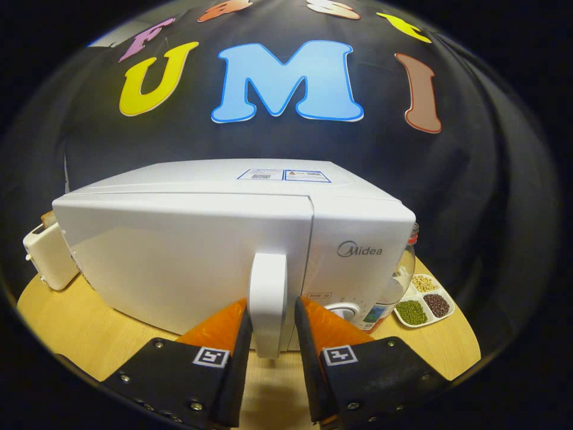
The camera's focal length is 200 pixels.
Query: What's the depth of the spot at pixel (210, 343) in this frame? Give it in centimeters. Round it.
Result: 7cm
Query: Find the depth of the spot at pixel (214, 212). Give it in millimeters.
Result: 104mm
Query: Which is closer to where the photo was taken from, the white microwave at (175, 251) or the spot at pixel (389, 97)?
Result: the white microwave at (175, 251)
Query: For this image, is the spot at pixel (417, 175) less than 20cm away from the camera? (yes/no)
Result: no
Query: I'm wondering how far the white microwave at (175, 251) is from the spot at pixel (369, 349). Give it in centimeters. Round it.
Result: 13cm
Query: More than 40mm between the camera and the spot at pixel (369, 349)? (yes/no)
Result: yes
